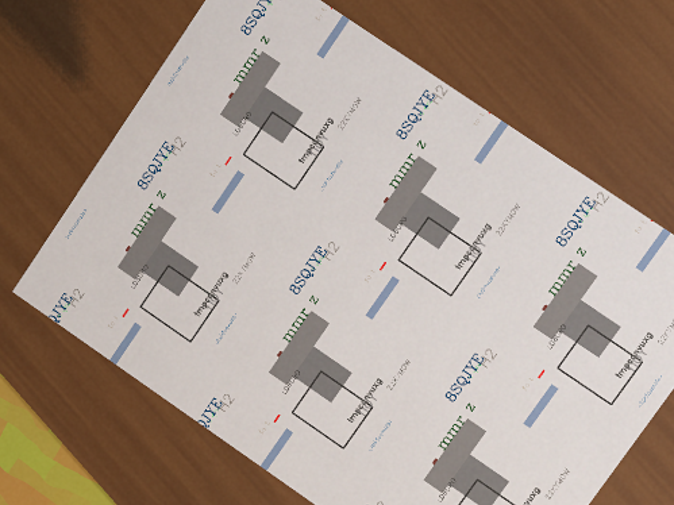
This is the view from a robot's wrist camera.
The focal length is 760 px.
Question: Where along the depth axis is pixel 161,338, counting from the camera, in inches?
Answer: about 15.0 inches

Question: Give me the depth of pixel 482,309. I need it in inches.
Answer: about 15.2 inches

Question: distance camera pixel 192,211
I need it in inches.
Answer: about 14.8 inches

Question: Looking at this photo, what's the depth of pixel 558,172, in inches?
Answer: about 15.1 inches

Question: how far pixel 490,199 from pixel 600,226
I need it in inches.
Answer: about 2.1 inches

